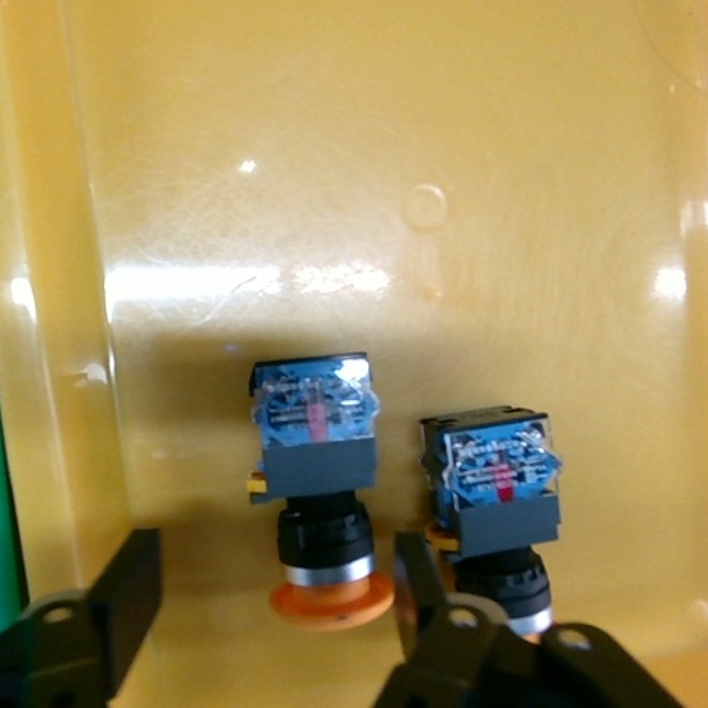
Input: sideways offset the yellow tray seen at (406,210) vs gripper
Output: 0.04 meters right to line up with the yellow tray seen at (406,210).
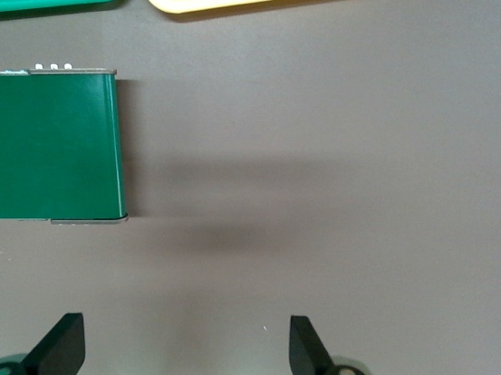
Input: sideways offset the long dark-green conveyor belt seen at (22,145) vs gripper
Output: 0.18 meters left to line up with the long dark-green conveyor belt seen at (22,145).
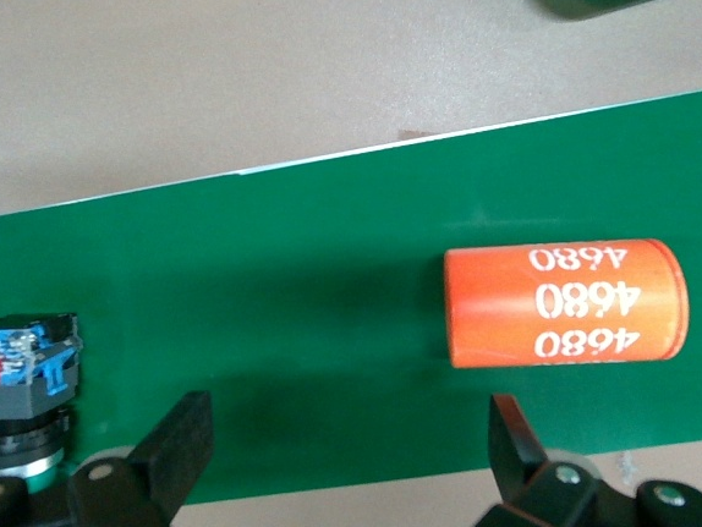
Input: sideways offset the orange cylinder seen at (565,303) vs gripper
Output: 0.07 meters right to line up with the orange cylinder seen at (565,303).
